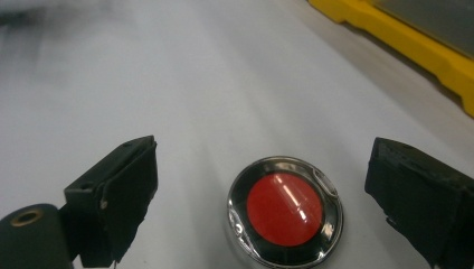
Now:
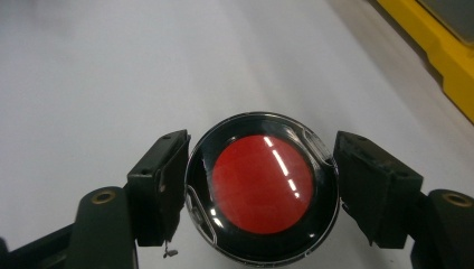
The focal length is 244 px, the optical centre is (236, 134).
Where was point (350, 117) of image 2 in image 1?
[367, 146]
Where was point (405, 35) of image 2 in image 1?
[407, 61]
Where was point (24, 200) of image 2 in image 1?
out of view
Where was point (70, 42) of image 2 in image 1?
[65, 90]
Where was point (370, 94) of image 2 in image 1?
[384, 121]
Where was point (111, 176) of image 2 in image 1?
hidden
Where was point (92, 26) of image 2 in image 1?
[88, 75]
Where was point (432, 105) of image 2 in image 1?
[457, 128]
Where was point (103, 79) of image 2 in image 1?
[94, 124]
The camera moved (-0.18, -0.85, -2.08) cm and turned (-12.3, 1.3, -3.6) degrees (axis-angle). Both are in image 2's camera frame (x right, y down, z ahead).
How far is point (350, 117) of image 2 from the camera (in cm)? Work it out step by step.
In image 1: (367, 146)
Lens distortion: small
With the camera's turn undone = (367, 146) rotated by (12.3, -1.3, 3.6) degrees = (362, 102)
Disparity in y = 102 - 117 = -15 px
Pixels from centre = 102 - 134 = -32 px
Depth = (focal length · move down - pixels from centre · move ahead) / disparity = (244 · (-0.85) - (-32) · (-2.08)) / (-15) = (-207.4 - 66.56) / (-15) = -273.96 / (-15) = 18.3 cm
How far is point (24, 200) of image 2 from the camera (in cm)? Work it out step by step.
In image 1: out of view, so can't triangulate
Estimated depth ≈ 15.3 cm
